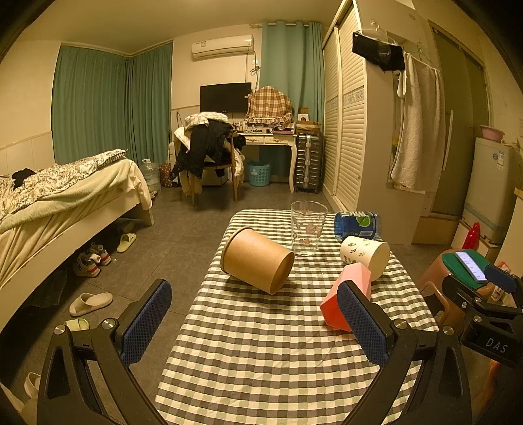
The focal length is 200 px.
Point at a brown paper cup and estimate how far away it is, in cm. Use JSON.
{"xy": [251, 257], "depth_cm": 27.6}
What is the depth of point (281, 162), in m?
2.52
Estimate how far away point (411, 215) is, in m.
1.17
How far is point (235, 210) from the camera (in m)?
1.88
